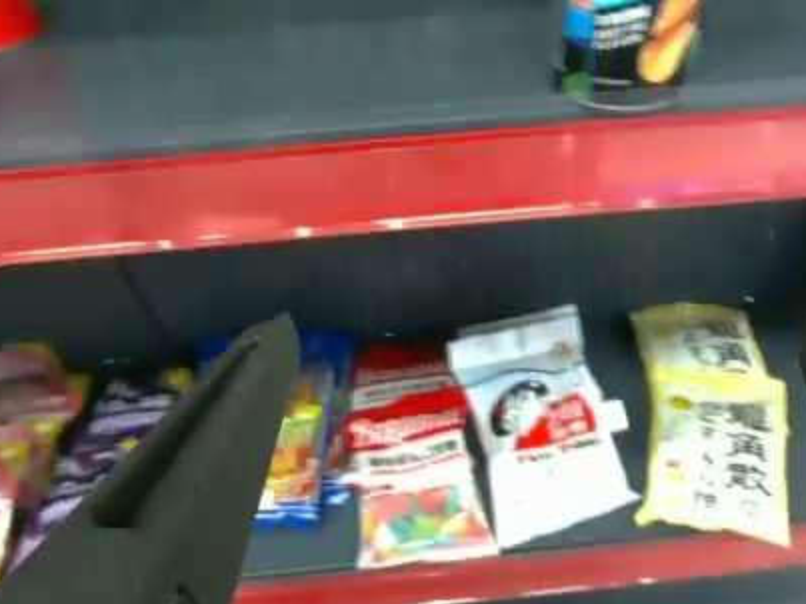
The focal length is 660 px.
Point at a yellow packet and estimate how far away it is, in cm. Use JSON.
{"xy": [719, 431], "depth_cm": 65.1}
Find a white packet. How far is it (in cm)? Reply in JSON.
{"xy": [529, 431], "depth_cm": 63.9}
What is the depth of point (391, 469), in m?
0.62
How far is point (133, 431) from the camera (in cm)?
69.3
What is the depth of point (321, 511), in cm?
62.6
